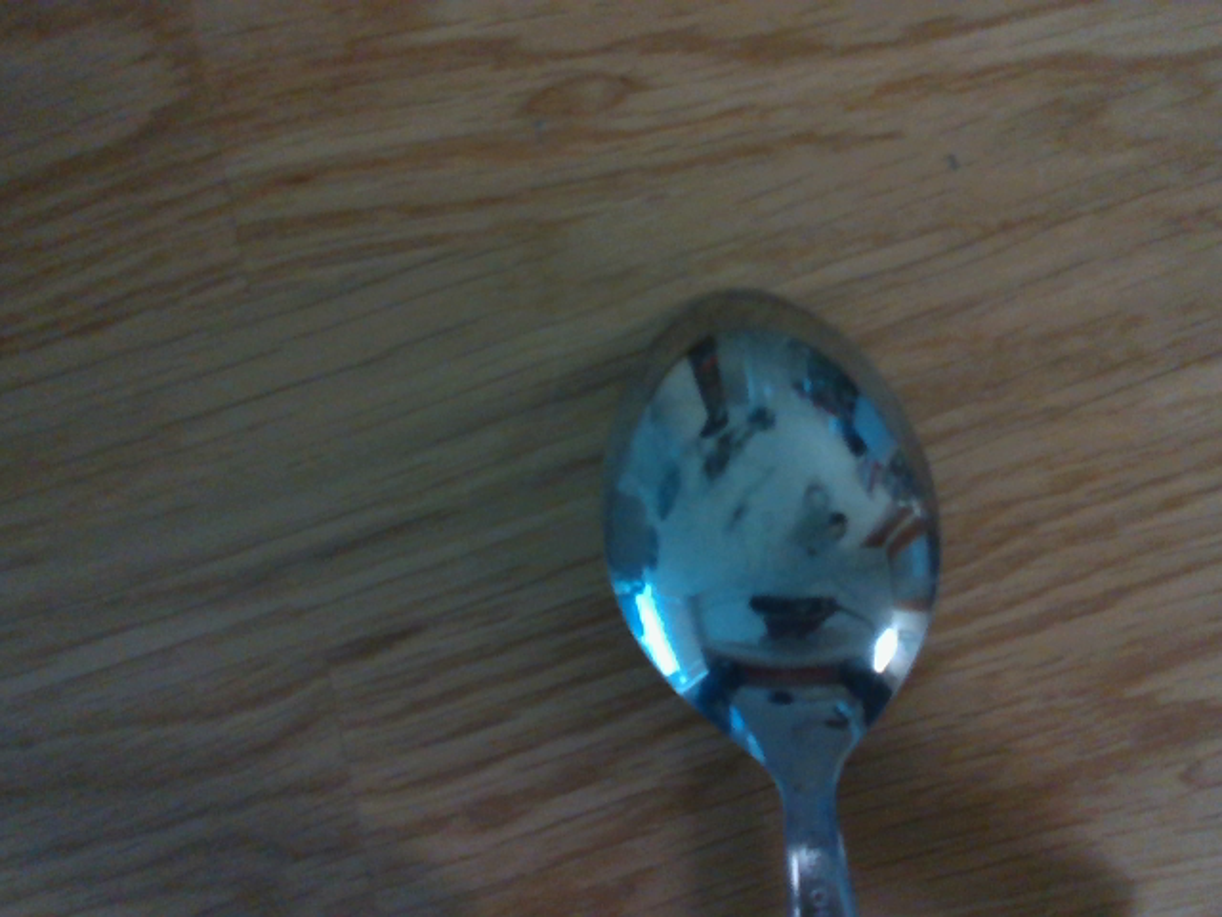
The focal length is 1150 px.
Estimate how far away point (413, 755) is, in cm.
14.3
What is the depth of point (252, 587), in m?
0.146
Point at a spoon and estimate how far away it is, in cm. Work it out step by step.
Pixel: (770, 507)
Endpoints: (621, 603), (932, 603)
Apparent span = 932 - 621 = 311 px
Physical span ≈ 3.5 cm
Depth = focal length * physical span / apparent span = 1150 * 3.5 / 311 = 12.9 cm
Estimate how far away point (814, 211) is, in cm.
15.1
